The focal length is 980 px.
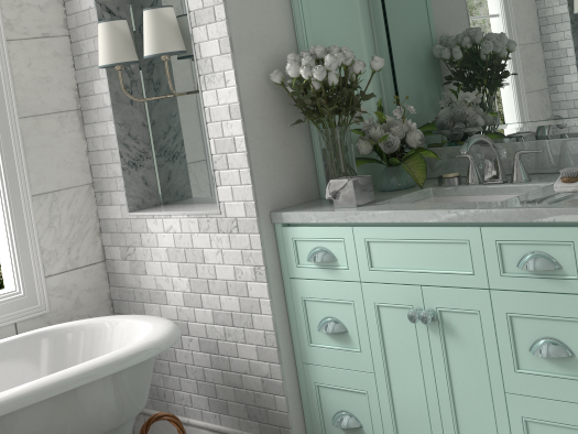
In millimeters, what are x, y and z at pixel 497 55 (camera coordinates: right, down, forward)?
(846, -653, 3887)

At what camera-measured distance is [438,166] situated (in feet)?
13.9

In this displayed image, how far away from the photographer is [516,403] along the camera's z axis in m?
3.28

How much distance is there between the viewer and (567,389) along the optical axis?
3.11 m

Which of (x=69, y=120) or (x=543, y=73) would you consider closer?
(x=543, y=73)

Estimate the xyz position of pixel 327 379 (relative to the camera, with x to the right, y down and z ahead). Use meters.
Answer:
(0.16, 0.64, 3.97)

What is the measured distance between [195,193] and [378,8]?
3.92 ft

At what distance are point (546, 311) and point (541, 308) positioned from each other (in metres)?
0.02

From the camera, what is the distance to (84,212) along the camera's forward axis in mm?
4822

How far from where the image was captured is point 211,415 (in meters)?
4.48

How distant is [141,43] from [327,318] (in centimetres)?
167

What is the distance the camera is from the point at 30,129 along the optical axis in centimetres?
463

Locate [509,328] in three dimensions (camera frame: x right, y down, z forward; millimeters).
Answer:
(726, 367, 3235)

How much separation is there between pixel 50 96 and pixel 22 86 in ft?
0.48

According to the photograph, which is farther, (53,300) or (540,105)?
(53,300)

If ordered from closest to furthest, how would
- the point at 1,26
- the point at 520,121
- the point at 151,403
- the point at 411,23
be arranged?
the point at 520,121, the point at 411,23, the point at 1,26, the point at 151,403

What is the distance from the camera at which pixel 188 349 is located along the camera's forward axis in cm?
451

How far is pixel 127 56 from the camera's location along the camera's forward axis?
4.35 meters

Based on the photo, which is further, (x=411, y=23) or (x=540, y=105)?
(x=411, y=23)

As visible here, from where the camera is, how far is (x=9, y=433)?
3.47 m

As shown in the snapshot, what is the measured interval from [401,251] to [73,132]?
1980 millimetres

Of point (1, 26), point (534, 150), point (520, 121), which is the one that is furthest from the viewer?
point (1, 26)

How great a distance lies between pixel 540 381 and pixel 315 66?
4.70 feet
